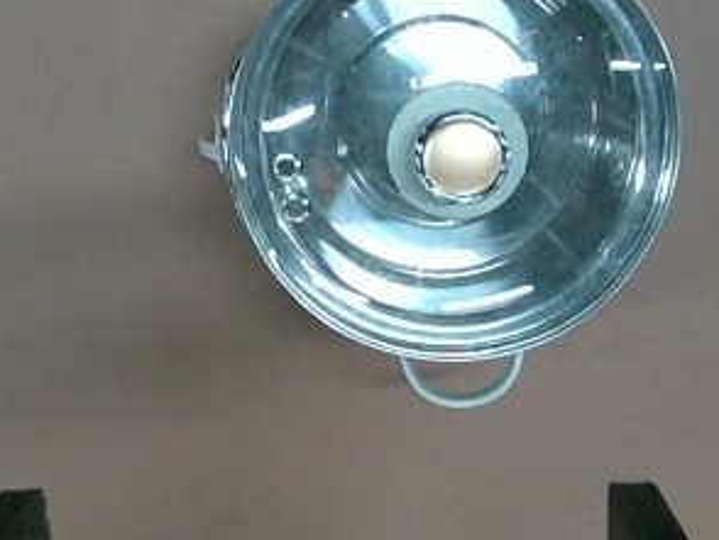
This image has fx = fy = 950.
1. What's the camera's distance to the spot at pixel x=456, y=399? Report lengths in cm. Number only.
65.7
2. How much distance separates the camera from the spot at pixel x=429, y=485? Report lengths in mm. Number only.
691
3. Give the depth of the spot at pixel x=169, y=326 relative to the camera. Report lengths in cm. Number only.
66.4
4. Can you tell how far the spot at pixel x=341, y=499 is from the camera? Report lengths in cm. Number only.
69.5
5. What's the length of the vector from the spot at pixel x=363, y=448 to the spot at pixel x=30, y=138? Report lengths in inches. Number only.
12.3
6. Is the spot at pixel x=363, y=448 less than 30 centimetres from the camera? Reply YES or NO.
NO
